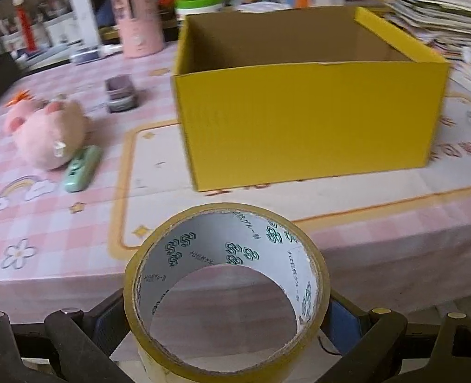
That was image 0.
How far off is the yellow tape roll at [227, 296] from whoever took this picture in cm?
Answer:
27.9 cm
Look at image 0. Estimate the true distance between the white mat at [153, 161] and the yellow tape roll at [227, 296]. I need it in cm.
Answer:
17.2 cm
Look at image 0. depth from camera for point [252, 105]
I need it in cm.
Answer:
27.0 cm
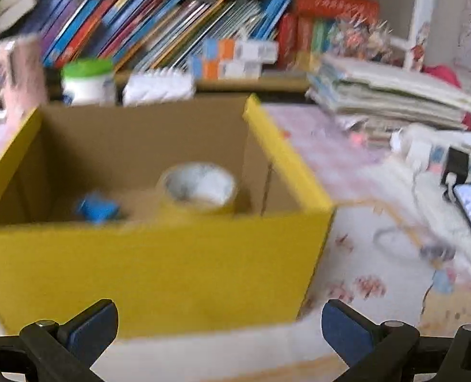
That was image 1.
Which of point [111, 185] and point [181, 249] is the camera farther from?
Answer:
point [111, 185]
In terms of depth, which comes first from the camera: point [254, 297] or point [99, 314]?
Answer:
point [99, 314]
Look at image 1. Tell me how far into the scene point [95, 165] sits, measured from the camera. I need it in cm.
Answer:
39.1 cm
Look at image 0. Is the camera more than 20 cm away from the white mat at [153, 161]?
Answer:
yep
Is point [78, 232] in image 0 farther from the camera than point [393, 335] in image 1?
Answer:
yep
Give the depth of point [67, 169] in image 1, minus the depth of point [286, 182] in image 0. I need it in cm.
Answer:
5.5 cm
